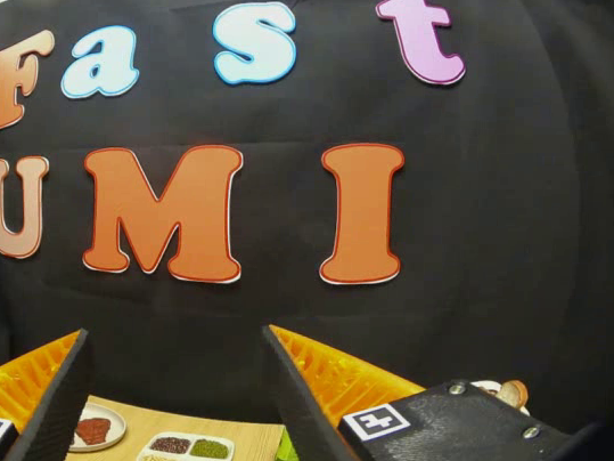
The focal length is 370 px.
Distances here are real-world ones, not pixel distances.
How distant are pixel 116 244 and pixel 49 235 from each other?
19.2 centimetres

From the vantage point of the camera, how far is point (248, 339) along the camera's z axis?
737 millimetres

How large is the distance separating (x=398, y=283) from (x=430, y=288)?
0.252 ft

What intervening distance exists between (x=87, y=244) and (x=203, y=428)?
55.4cm

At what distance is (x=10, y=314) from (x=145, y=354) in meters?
0.431

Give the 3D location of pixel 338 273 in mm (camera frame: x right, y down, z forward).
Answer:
(68, 97, 734)

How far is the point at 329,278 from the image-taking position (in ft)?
2.411

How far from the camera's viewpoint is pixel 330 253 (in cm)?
73.3

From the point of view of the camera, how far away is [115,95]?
701 mm

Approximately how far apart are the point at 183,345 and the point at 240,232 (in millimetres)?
311

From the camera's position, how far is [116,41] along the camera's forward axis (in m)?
0.695

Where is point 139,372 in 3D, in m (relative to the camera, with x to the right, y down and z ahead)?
(-0.352, 0.397, 0.736)

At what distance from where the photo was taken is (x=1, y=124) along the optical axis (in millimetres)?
687

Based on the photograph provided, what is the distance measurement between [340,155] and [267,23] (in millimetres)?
389

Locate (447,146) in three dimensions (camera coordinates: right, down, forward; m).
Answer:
(0.317, -0.181, 0.735)

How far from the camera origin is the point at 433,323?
2.440 feet

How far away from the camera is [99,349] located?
2.401 feet

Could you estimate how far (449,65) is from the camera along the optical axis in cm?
73.4
